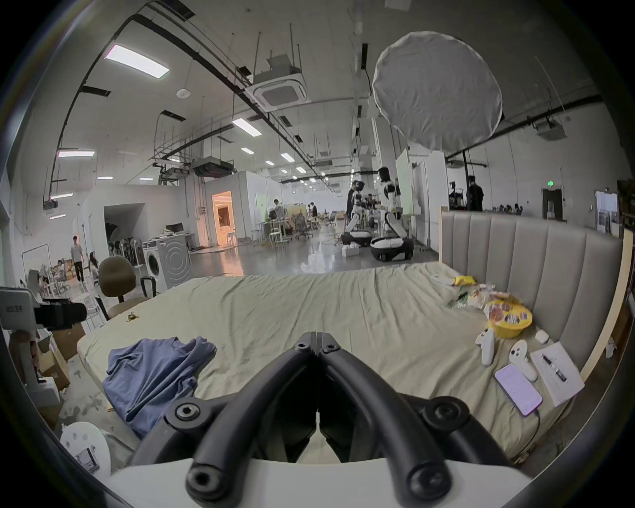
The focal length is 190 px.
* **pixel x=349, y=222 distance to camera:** 4391 millimeters
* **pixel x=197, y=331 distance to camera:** 602 millimeters
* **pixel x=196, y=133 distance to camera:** 5433 millimeters
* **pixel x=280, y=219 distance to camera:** 6467 millimeters
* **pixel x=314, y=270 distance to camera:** 3154 millimeters
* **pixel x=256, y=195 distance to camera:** 7301 millimeters
